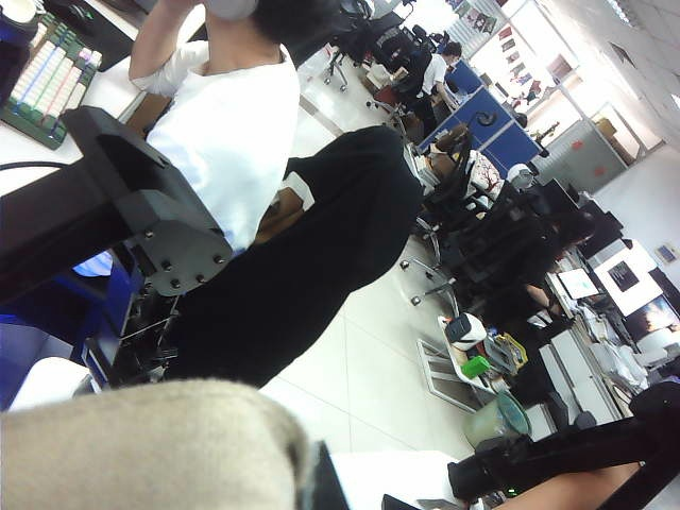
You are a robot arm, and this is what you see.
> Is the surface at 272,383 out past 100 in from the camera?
no
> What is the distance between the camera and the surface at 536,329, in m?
approximately 3.464 m
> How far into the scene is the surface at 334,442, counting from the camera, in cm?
approximately 200.4 cm
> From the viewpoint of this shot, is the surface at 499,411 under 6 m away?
yes
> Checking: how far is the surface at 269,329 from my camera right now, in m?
approximately 1.034 m
